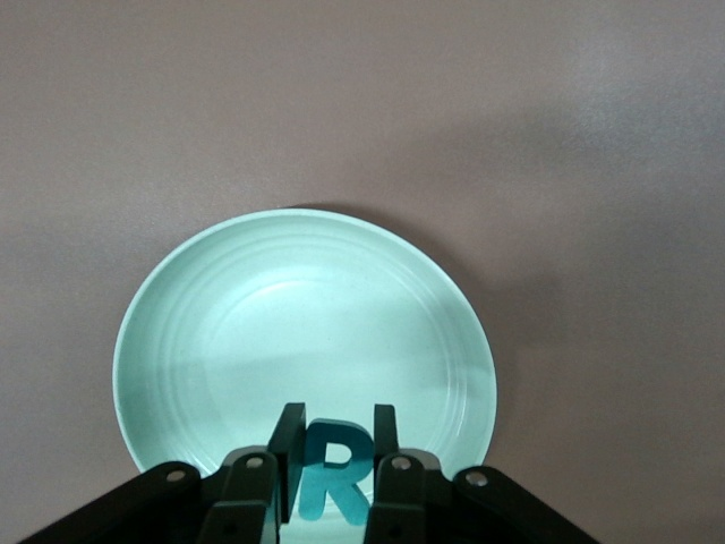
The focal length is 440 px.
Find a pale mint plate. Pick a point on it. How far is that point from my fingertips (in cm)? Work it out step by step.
Where the fingertips would meet: pixel (338, 443), depth ≈ 16.4 cm
Pale mint plate: pixel (280, 306), depth ≈ 23.9 cm
Forward = object depth - fingertip depth = 23.9 - 16.4 = 7.5 cm
Right of the fingertips ≈ -3.6 cm
Down from the fingertips ≈ -4.6 cm
Total distance = √(forward² + right² + down²) = √(7.5² + (-3.6)² + (-4.6)²) = 9.5 cm
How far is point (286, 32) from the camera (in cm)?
21.8
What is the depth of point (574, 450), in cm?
25.5
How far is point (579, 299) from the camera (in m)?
0.237
